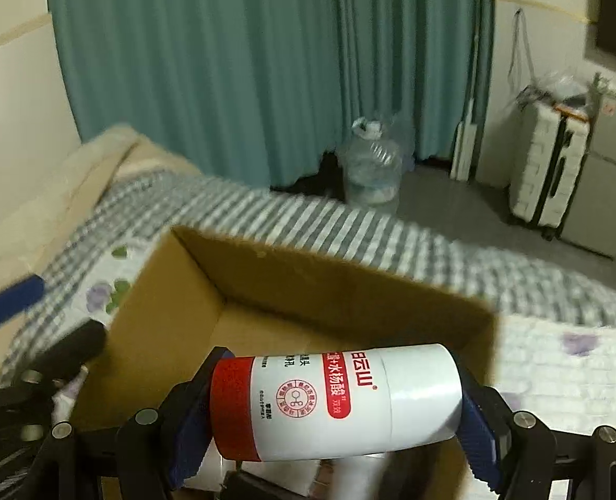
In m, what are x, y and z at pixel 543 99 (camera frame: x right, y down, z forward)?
(1.073, -0.725, 1.082)

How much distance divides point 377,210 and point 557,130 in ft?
3.052

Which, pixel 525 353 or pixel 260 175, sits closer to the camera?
pixel 525 353

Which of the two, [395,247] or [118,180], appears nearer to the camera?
[395,247]

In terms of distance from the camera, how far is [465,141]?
166.7 cm

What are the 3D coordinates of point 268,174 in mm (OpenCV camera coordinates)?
(-200, -380, 1579)

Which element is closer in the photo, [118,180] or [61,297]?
[61,297]

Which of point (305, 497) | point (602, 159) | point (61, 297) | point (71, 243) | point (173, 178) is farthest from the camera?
point (602, 159)

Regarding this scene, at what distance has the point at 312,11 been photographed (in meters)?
1.395

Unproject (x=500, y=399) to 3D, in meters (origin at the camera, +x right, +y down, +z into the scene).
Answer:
(0.055, 0.043, 0.074)

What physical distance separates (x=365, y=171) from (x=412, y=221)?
1.197 ft

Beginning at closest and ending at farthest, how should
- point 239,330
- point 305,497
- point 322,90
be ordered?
point 305,497
point 239,330
point 322,90

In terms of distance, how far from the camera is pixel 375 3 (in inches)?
57.44

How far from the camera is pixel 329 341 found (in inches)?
10.19

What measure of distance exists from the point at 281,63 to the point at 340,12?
2.067 feet

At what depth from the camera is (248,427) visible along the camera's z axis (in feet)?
0.264

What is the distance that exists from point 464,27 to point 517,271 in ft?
5.684

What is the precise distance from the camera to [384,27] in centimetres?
153.1

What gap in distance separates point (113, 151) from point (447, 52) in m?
1.746

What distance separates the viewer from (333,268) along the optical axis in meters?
0.184

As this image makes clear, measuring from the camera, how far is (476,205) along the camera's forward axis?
1580 mm

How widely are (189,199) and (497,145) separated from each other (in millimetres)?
1760

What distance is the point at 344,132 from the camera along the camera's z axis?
6.790 ft
